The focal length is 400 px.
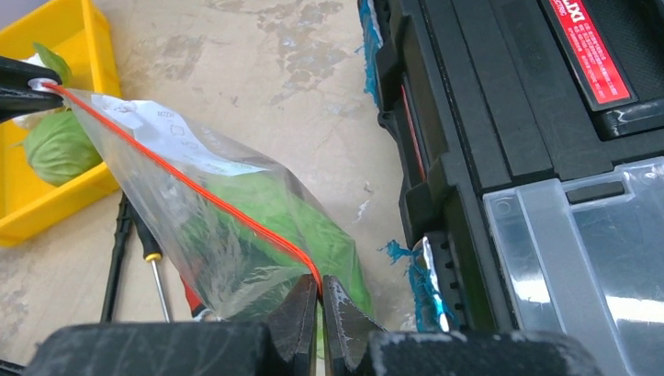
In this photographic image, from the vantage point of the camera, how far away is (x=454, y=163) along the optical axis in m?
0.206

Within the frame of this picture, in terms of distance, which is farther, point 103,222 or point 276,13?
point 276,13

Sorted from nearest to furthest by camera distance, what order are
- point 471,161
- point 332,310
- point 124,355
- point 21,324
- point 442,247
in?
1. point 124,355
2. point 332,310
3. point 471,161
4. point 442,247
5. point 21,324

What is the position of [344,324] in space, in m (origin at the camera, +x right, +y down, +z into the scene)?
(0.003, 0.032, 0.095)

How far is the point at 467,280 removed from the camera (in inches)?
7.94

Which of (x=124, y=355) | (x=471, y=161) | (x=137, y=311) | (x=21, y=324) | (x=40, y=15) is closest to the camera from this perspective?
(x=124, y=355)

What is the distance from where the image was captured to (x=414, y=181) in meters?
0.302

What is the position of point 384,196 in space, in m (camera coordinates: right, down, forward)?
(0.056, 0.009, 0.428)

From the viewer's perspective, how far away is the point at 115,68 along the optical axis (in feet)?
2.000

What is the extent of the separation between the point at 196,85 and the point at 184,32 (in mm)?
111

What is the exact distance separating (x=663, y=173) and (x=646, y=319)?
0.215 ft

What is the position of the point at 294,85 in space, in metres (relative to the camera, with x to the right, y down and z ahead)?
(-0.049, -0.131, 0.513)

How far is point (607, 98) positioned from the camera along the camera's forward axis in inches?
7.74

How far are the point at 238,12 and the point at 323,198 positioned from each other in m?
0.336

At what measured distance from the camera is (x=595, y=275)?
17.0cm

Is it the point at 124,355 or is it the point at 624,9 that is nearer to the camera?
the point at 124,355

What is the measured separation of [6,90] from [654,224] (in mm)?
341

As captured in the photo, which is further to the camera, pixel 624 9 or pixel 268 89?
pixel 268 89

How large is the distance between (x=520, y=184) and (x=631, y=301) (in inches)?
2.57

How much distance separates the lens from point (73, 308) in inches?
19.10

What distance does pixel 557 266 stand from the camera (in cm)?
17.5

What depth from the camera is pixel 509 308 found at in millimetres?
177

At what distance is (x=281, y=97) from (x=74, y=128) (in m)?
0.261
